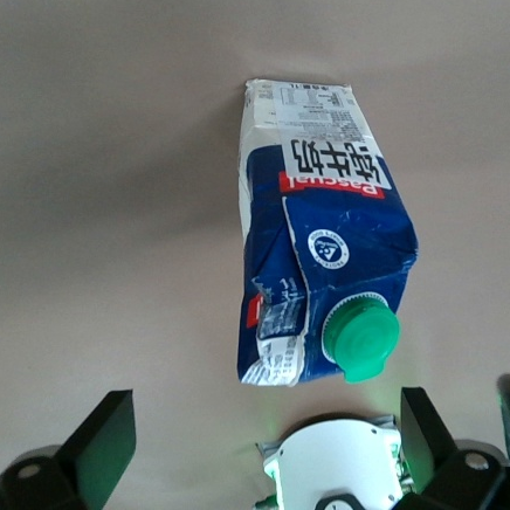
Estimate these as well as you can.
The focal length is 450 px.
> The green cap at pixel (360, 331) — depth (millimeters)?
178 millimeters
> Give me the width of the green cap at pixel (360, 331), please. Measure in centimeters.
3.0 centimeters
